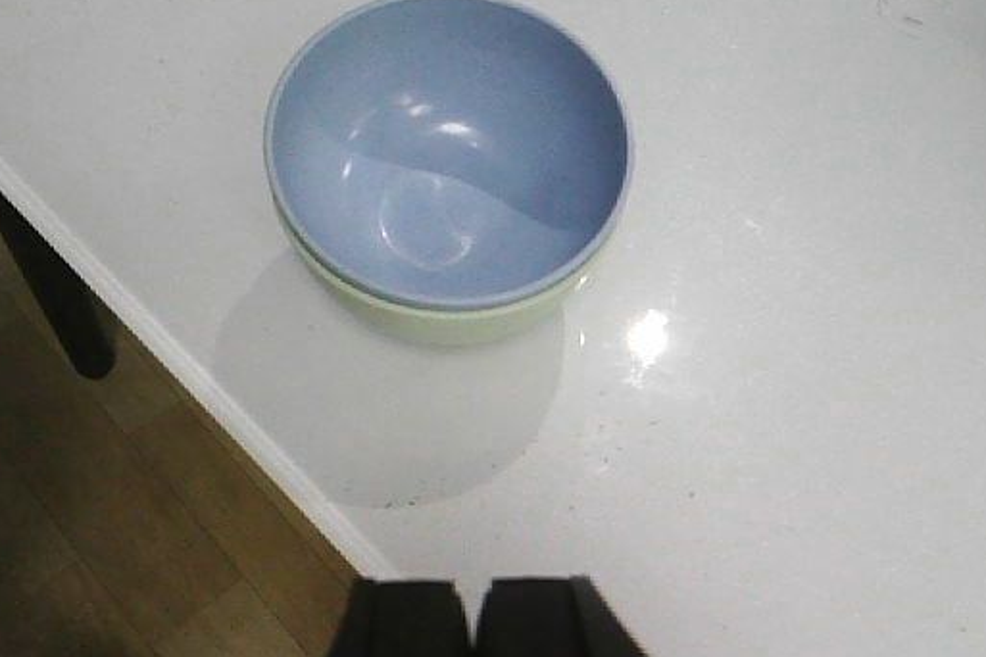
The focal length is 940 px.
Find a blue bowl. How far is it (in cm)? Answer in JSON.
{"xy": [446, 137], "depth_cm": 40.7}
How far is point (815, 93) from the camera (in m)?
0.467
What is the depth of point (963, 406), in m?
0.389
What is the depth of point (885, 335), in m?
0.403
